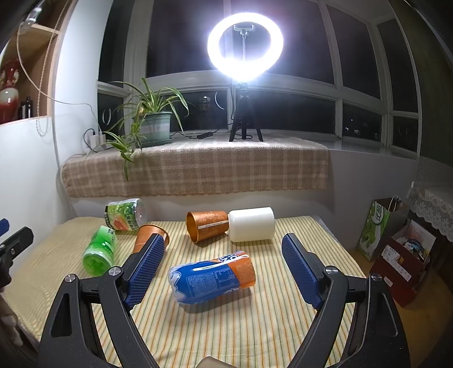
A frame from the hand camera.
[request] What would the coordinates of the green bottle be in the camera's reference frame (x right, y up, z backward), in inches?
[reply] (-8.7, -4.7, -9.1)
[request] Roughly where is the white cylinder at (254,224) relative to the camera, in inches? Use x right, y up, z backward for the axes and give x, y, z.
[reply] (2.5, -2.9, -13.7)
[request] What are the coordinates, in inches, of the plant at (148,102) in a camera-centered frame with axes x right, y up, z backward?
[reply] (-10.0, 11.4, -19.9)
